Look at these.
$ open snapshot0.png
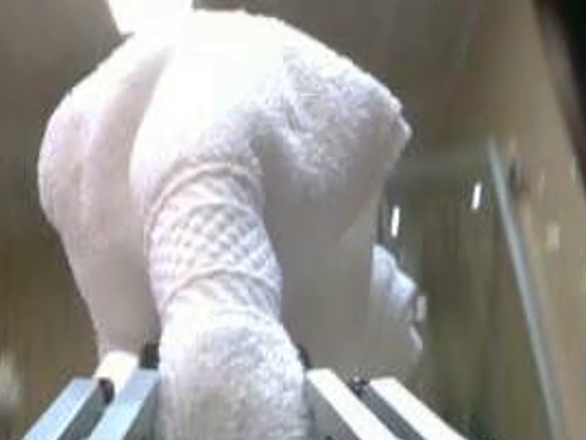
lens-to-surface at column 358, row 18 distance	2.00 meters
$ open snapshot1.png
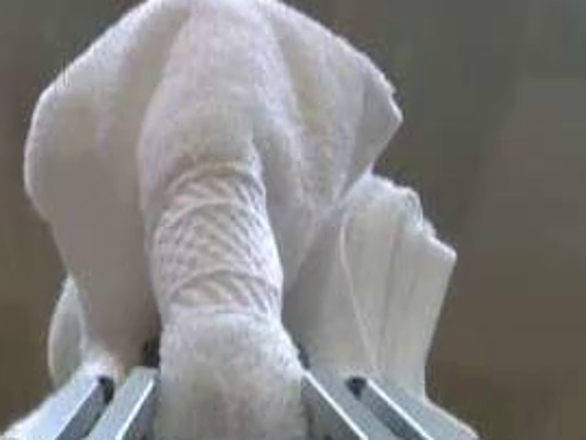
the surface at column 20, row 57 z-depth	1.08 meters
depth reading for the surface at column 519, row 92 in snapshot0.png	1.97 meters
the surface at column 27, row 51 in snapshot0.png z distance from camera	1.79 meters
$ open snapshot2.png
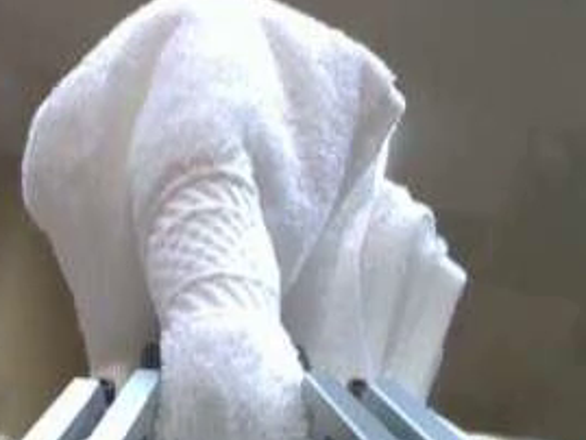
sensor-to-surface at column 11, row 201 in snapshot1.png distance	1.24 meters
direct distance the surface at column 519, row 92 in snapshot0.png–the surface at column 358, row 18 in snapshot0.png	0.45 meters
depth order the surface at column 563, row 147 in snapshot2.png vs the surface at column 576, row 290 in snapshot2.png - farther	the surface at column 576, row 290 in snapshot2.png
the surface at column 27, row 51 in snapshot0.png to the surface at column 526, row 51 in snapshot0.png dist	1.30 meters
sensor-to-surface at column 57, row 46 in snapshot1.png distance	1.07 meters
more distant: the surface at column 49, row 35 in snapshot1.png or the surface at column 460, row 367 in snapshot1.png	the surface at column 460, row 367 in snapshot1.png
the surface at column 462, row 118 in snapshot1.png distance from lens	1.17 meters
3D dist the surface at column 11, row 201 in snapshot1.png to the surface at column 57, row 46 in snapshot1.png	0.29 meters
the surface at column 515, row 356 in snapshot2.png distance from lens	2.11 meters
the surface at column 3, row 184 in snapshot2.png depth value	1.84 meters
